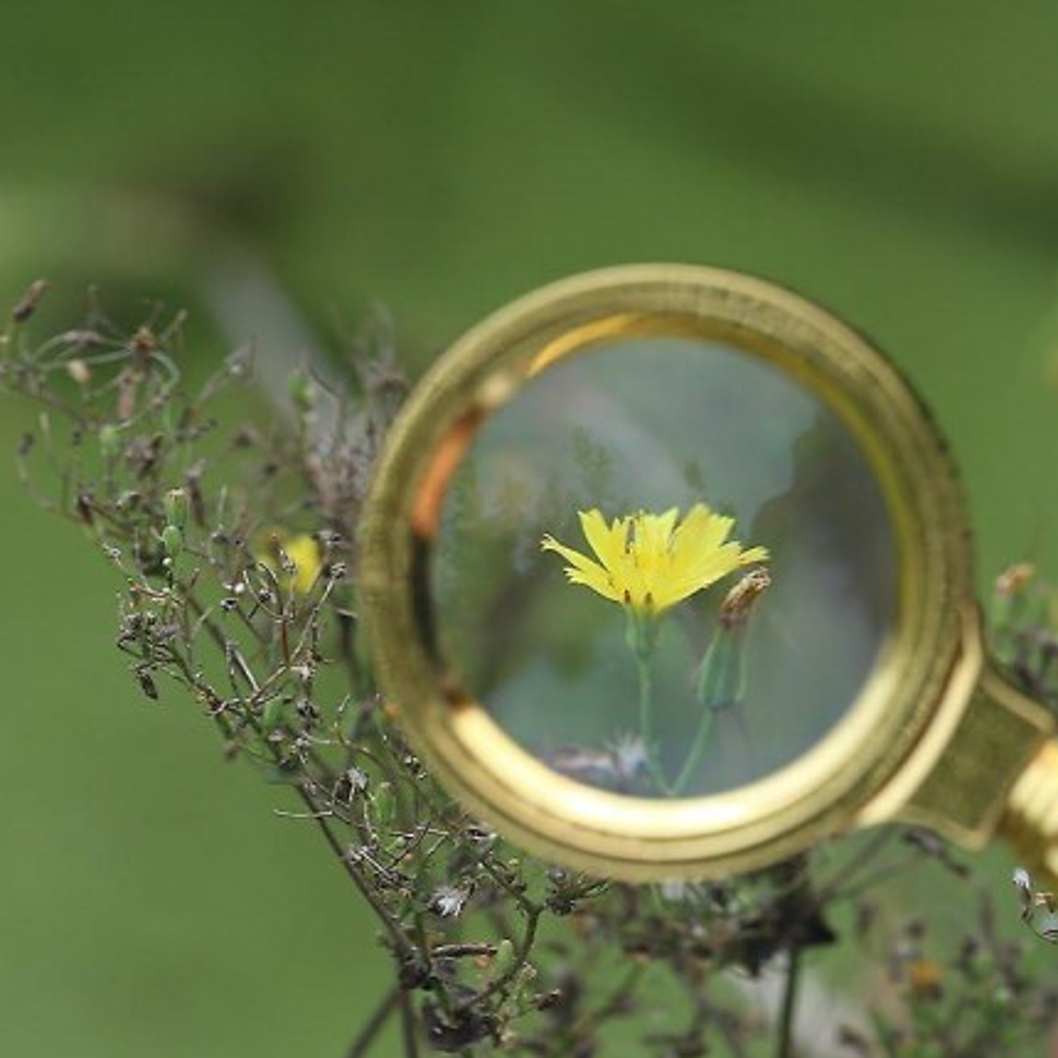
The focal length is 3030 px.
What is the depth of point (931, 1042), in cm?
32.9
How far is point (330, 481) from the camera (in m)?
0.301
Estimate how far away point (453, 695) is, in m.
0.275
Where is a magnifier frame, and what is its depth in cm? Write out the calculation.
Location: (901, 660)
Edge pixels: (453, 345), (882, 793)
Size in the image = sqrt((882 - 453)^2 + (793 - 345)^2) = 620 px
Real size: about 5.5 cm
Depth = focal length * real size / size in the image = 3030 * 5.5 / 620 = 26.9 cm
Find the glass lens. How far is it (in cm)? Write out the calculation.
Location: (660, 567)
Edge pixels: (424, 542), (891, 591)
Size in the image = sqrt((891 - 424)^2 + (591 - 542)^2) = 470 px
Real size: about 4.4 cm
Depth = focal length * real size / size in the image = 3030 * 4.4 / 470 = 28.4 cm
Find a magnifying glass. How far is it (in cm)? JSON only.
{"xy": [729, 606], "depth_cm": 28.4}
